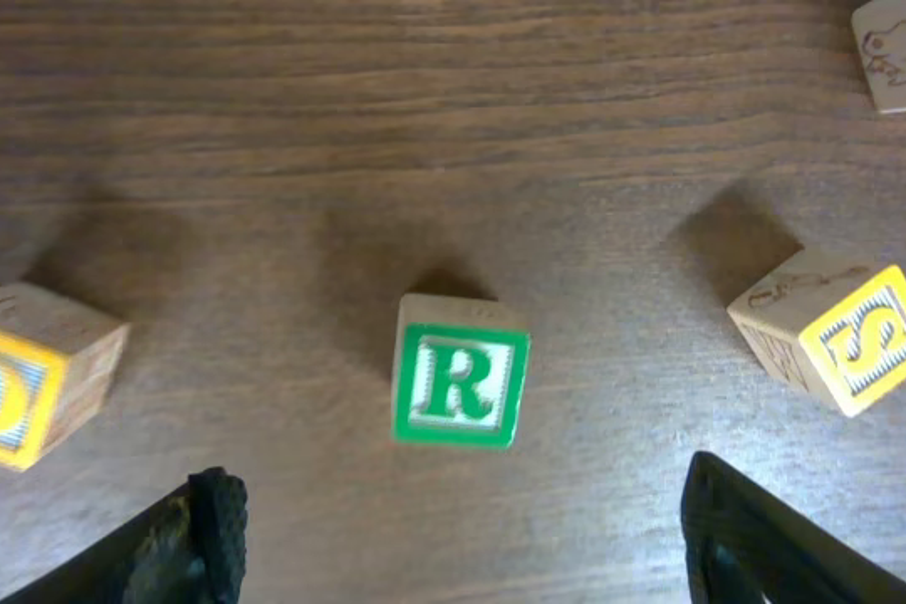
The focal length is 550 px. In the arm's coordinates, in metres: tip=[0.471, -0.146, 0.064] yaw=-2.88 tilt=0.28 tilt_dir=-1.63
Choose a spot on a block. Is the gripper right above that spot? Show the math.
Block: pixel (17, 349)
Where the gripper would land: (426, 411)
Error right in the picture: about -0.092 m
Error up in the picture: about 0.016 m
Picture right, in the arm's axes = (cos(yaw), sin(yaw)) = (cos(-2.88), sin(-2.88)) = (-0.966, -0.259)
Picture up, in the arm's axes = (-sin(yaw), cos(yaw)) = (0.259, -0.966)
Move = error right * picture right + error up * picture up = -0.092 * (-0.966, -0.259) + 0.016 * (0.259, -0.966) = (0.093, 0.008) m
Target = tip + move = (0.471, -0.146) + (0.093, 0.008) = (0.564, -0.138) m
Distance to move = sqrt(0.093^2 + 0.008^2) = 0.093 m
Lined up (within 0.02 m)? 0.093 >= 0.02, so no
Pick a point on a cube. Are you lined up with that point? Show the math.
Cube: pixel (831, 319)
Where the gripper would land: (426, 411)
Error right in the picture: about 0.103 m
Error up in the picture: about 0.021 m
Picture right, in the arm's axes = (cos(yaw), sin(yaw)) = (cos(-2.88), sin(-2.88)) = (-0.966, -0.259)
Picture up, in the arm's axes = (-sin(yaw), cos(yaw)) = (0.259, -0.966)
Move = error right * picture right + error up * picture up = 0.103 * (-0.966, -0.259) + 0.021 * (0.259, -0.966) = (-0.094, -0.047) m
Target = tip + move = (0.471, -0.146) + (-0.094, -0.047) = (0.377, -0.193) m
Distance to move = sqrt((-0.094)^2 + (-0.047)^2) = 0.105 m
Lined up (within 0.02 m)? 0.105 >= 0.02, so no
